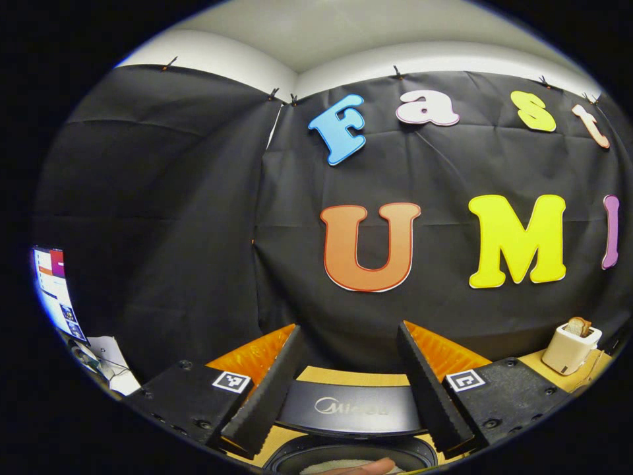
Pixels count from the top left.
Check which of the spot at column 246, row 269 and the spot at column 462, row 243 is farther from the camera.
A. the spot at column 246, row 269
B. the spot at column 462, row 243
Answer:
A
Checking: how far is the spot at column 453, row 227 from my camera right now?
A. 26 cm
B. 46 cm
Answer:
B
Estimate the distance from the camera to the spot at column 436, row 289.
A. 90 cm
B. 13 cm
C. 24 cm
D. 47 cm
Answer:
D
Now find how far the spot at column 462, row 243 is from the spot at column 217, row 298.
A. 77 cm
B. 123 cm
Answer:
A
I want to know how far the spot at column 239, row 148 is from the camera.
A. 133 cm
B. 71 cm
C. 38 cm
Answer:
B
Given the spot at column 516, row 140 and the spot at column 217, row 298, return the one closer to the camera.
A. the spot at column 516, row 140
B. the spot at column 217, row 298
Answer:
A
In three-dimensional space, how far apart are the spot at column 453, row 227 and the spot at column 516, row 140?
A. 40 cm
B. 58 cm
C. 27 cm
Answer:
A
